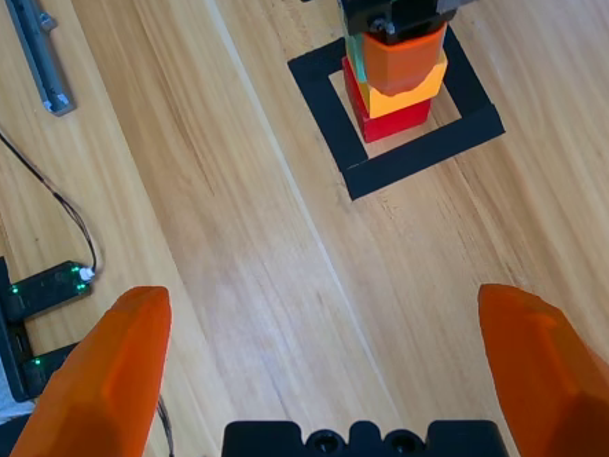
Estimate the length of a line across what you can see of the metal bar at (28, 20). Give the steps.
Actual span ≈ 2.3 cm
Edges: (15, 26), (48, 14)
Span in pixels = √((48 − 15)² + (26 − 14)²) = 35 px
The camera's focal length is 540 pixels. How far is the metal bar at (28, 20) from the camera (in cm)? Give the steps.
Depth = focal length × actual span ÷ span in pixels = 540 × 2.3 ÷ 35 = 35.5 cm
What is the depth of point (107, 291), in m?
0.35
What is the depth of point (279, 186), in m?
0.34
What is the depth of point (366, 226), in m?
0.34
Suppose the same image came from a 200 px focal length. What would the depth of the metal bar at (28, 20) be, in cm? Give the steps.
Depth = focal length × actual span ÷ span in pixels = 200 × 2.3 ÷ 35 = 13.1 cm
